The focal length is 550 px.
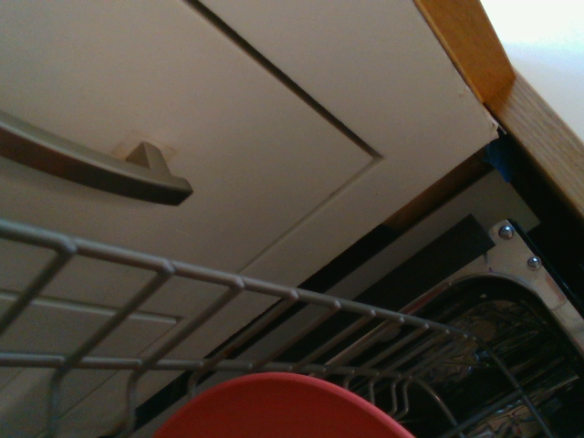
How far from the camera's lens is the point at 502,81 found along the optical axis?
1.178ft

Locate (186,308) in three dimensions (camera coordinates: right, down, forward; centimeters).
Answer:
(-6.9, 6.2, 36.0)

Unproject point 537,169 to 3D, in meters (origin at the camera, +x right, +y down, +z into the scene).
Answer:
(0.154, -0.028, 0.350)

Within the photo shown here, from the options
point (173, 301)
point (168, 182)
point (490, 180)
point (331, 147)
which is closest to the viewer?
point (168, 182)

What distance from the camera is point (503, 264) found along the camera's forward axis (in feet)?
1.214

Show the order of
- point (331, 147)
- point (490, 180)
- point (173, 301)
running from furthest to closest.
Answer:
point (490, 180) > point (173, 301) > point (331, 147)

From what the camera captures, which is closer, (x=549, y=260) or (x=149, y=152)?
(x=149, y=152)

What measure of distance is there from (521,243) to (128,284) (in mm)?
249

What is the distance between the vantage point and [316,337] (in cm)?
41.5

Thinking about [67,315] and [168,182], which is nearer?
[168,182]

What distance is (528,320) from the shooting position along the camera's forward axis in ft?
1.280

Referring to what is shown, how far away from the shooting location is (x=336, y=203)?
1.105 feet

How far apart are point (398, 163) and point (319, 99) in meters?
0.090

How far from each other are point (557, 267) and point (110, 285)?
11.23 inches

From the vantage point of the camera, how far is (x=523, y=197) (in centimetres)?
41.0

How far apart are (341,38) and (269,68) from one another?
3.4 cm

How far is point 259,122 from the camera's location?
254 mm

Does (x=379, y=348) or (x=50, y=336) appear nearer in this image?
(x=50, y=336)

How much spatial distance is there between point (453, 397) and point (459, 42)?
274 mm

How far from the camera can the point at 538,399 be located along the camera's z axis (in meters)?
0.406

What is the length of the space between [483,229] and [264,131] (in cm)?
19.0

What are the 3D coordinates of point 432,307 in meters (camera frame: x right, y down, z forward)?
(0.102, 0.068, 0.405)

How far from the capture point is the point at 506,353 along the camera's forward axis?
1.351 ft
